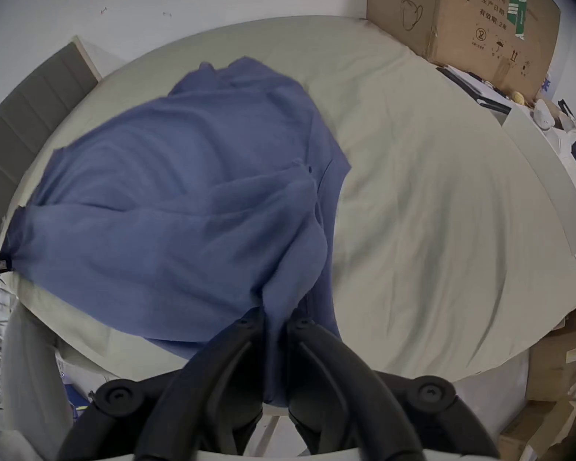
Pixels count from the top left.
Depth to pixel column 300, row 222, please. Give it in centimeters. 14.8 cm
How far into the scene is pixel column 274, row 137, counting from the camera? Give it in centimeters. 20.2 cm
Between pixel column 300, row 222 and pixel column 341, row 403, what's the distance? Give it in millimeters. 117 mm
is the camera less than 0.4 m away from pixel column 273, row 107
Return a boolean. true
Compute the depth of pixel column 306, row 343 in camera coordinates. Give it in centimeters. 7.0 cm
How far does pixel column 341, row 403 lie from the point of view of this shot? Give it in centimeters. 4.4 cm
